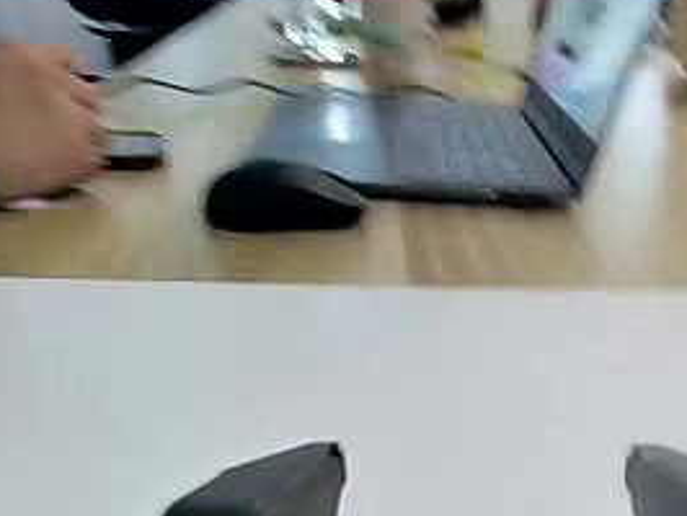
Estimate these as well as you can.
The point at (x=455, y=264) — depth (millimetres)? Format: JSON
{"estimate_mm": 390}

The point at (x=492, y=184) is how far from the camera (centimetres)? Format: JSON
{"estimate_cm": 48}

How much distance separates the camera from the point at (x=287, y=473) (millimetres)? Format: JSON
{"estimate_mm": 83}

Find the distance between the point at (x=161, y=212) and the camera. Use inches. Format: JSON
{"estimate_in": 18}

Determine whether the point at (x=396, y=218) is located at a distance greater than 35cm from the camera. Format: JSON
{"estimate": true}

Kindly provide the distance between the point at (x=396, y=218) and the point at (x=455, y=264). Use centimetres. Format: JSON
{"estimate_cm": 7}

